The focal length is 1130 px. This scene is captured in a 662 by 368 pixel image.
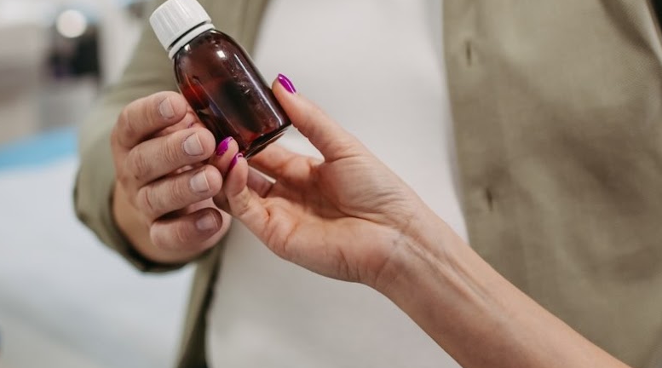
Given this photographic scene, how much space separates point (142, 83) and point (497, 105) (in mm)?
387

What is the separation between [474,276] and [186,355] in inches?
16.4

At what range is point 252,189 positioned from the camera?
36.2 inches

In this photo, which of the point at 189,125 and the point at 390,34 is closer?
the point at 189,125

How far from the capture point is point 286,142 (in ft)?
3.55

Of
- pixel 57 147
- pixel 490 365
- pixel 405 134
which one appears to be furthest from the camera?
pixel 57 147

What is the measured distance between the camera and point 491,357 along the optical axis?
811 mm

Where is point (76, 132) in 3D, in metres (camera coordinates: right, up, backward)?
(-0.61, 0.12, -2.68)

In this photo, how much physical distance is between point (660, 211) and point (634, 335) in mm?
104

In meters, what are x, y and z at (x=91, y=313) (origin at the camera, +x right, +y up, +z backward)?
(-0.38, -0.21, -1.79)

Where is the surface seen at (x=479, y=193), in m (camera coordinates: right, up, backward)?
(0.12, -0.01, -0.94)

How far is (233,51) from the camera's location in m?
0.83

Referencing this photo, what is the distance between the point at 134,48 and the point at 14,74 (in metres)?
1.79

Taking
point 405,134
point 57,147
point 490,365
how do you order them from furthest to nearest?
point 57,147 > point 405,134 > point 490,365

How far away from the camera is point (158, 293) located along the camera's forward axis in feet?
6.03

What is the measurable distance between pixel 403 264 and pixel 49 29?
2.17 m

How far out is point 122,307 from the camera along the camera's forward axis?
179 cm

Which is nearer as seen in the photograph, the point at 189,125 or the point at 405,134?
the point at 189,125

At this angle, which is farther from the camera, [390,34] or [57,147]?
[57,147]

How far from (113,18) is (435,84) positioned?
6.62 feet

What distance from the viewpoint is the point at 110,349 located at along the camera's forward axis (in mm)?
1733

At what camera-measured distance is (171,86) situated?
112 cm

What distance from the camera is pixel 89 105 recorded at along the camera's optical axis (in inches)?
121
